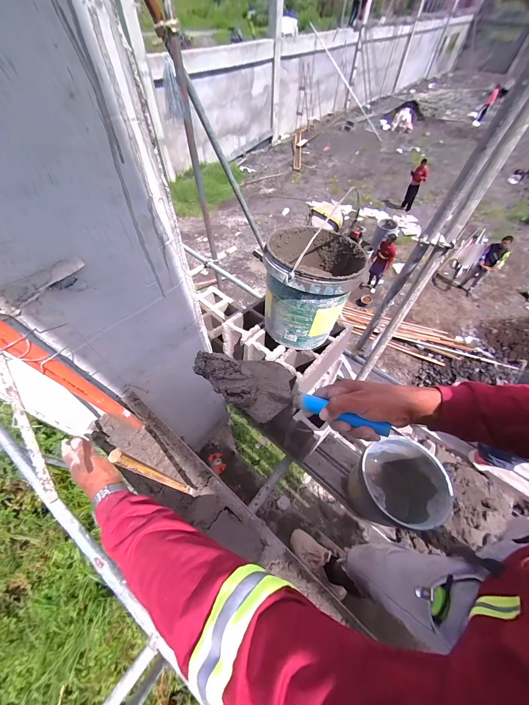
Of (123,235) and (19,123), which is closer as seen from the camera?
(19,123)

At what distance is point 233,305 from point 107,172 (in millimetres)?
1095

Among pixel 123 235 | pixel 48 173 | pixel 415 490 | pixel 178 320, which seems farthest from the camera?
pixel 415 490

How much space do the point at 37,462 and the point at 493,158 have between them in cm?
144.0

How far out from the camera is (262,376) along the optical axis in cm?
47.2

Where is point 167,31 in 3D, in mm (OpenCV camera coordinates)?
(-487, -1614, 1281)

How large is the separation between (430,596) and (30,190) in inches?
35.87

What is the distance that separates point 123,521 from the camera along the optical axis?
1.166 ft

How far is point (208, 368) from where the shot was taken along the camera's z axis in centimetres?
43.4

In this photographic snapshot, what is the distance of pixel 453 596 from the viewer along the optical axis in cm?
45.6

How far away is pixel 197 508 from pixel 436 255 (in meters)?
1.287

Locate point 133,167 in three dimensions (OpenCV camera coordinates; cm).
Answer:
(-20.2, -28.5, 39.2)

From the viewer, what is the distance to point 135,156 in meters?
0.386

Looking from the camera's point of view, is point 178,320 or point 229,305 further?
point 229,305

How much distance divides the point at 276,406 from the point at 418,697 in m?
0.341

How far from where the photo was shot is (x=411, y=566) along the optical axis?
0.566 m

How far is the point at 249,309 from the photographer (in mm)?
1109

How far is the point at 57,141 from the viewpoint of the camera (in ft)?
1.011

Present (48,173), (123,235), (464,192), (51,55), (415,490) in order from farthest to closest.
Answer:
(415,490) → (464,192) → (123,235) → (48,173) → (51,55)

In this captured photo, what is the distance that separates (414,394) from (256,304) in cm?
82.4

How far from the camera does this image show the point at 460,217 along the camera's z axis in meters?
1.003

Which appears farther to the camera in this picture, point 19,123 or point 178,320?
point 178,320

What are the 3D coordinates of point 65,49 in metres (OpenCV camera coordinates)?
(-0.217, -0.329, 0.277)
